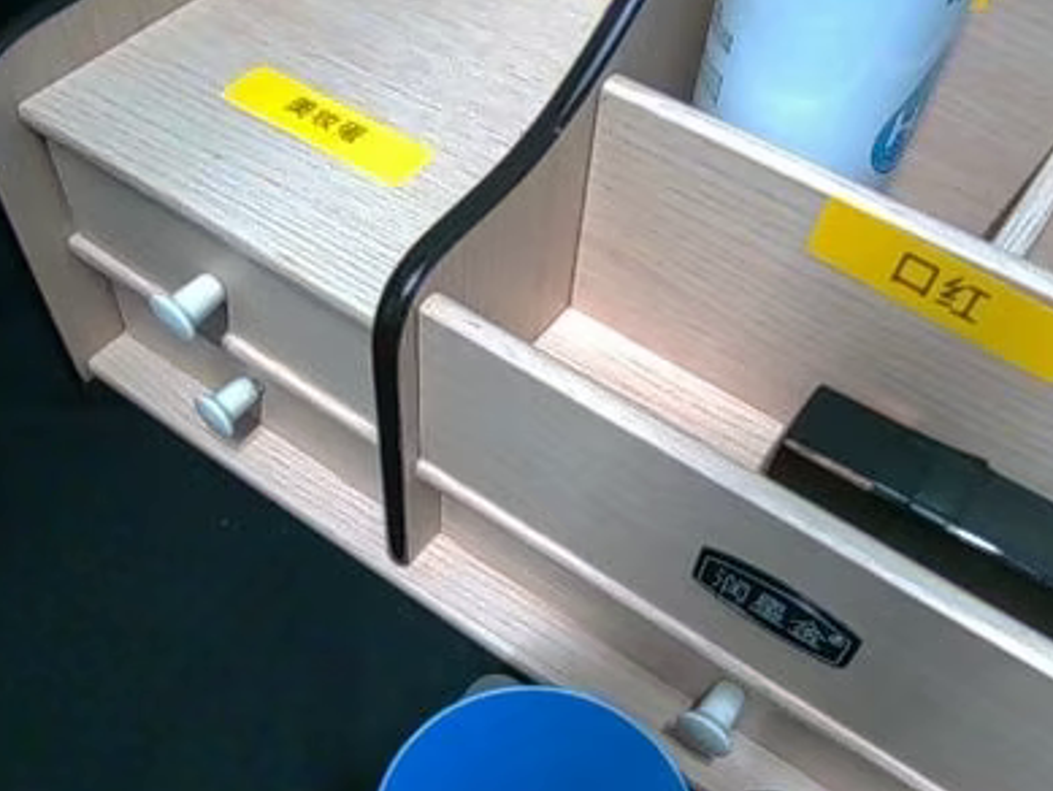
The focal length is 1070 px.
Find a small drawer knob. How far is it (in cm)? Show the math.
Location: (198, 299)
Edge pixels: (165, 325), (212, 277)
Apparent size = sqrt((212 - 165)^2 + (325 - 277)^2) = 67 px
True size: about 1.4 cm
Distance = focal length * true size / apparent size = 1070 * 1.4 / 67 = 22.4 cm
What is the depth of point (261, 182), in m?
0.216
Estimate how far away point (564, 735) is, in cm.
18.0
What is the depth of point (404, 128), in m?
0.227
